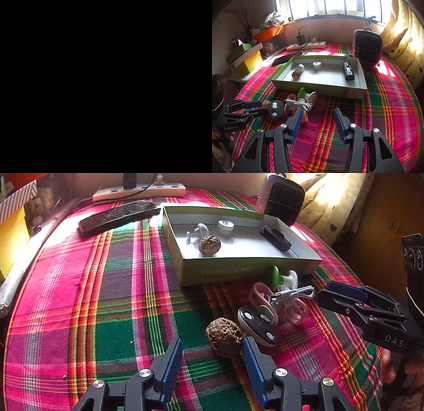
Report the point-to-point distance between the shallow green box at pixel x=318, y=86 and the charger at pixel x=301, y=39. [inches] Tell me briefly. About 16.3 inches, straight-line.
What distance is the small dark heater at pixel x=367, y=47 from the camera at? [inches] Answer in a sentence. I'd estimate 8.6 inches.
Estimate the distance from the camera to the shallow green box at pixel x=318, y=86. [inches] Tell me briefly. Depth: 6.8 inches.
